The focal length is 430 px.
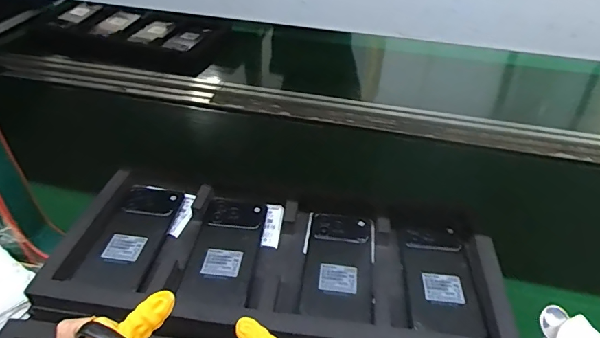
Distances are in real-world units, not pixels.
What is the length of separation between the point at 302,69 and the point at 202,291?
1024mm

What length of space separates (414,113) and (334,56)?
516 mm

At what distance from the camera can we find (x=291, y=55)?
133.9 cm

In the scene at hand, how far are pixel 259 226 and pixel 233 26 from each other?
2.654 ft

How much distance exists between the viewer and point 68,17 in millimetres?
1168

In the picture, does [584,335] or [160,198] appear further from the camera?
[160,198]

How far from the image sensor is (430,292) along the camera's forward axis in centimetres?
45.8

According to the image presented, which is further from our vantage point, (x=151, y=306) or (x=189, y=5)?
(x=189, y=5)

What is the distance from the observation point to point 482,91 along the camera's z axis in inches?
97.01

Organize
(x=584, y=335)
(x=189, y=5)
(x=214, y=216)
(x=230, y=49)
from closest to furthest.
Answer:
(x=189, y=5)
(x=584, y=335)
(x=214, y=216)
(x=230, y=49)

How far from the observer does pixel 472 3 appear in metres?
0.283

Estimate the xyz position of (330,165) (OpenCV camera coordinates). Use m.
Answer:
(0.061, -0.007, 0.847)

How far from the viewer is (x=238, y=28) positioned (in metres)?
1.203

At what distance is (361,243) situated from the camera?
51.4 cm

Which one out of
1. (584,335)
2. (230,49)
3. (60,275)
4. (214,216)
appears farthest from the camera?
(230,49)

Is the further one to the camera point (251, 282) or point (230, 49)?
point (230, 49)

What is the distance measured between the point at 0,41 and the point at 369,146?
956 mm

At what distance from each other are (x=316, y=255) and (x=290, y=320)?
0.325 feet

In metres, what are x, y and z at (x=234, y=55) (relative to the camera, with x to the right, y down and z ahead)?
(-0.197, -0.341, 1.284)

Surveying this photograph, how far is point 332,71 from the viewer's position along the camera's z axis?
1.356 metres

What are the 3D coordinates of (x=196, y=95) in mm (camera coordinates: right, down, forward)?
(-224, -158, 926)

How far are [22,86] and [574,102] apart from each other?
1.742 m

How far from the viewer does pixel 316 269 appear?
1.569 ft
